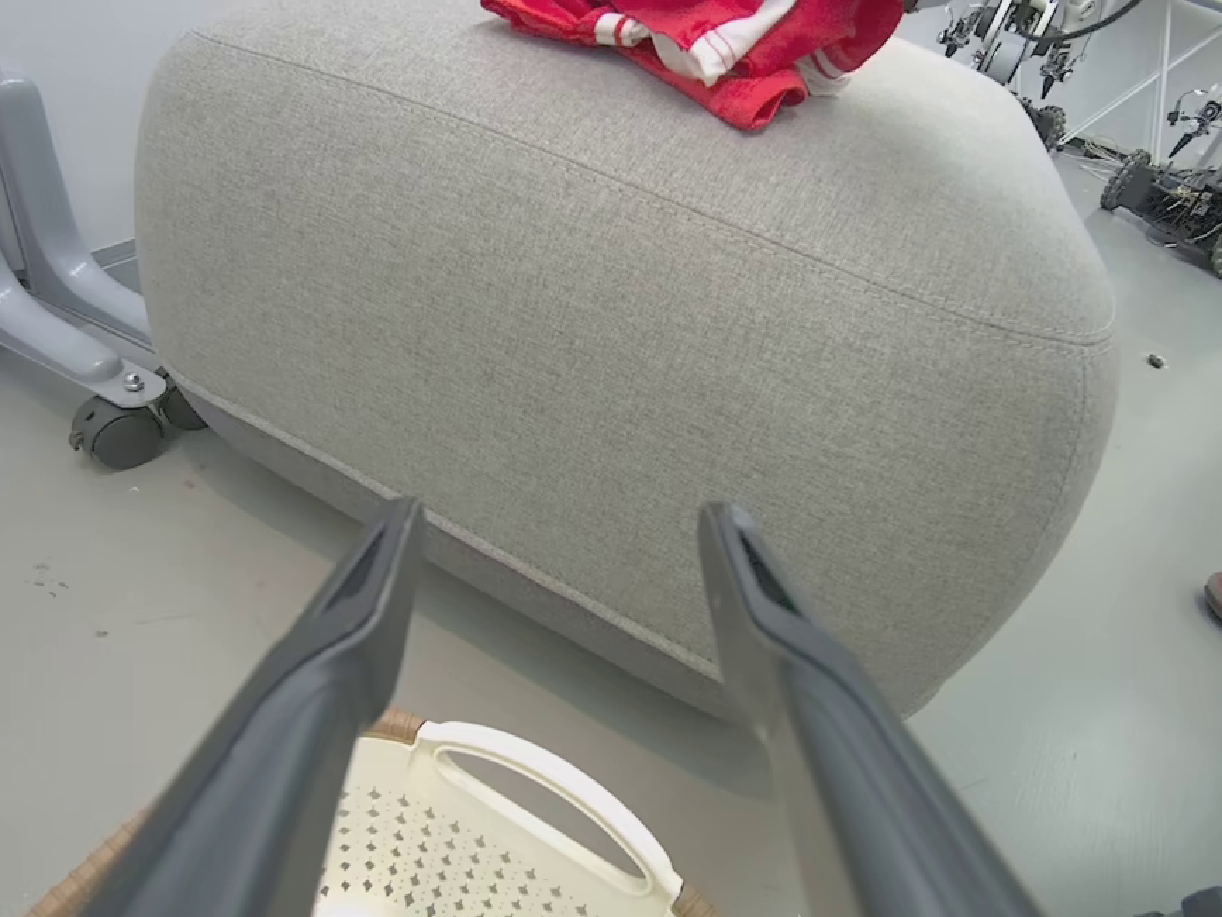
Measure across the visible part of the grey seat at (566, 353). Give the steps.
Actual size ≈ 51.9 cm
Edge pixels: (151, 313), (1111, 407)
Size in pixels = sqrt((1111 - 151)^2 + (407 - 313)^2) = 965 px
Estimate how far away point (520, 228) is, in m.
0.31
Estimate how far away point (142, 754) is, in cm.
38.8
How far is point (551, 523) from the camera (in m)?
0.36
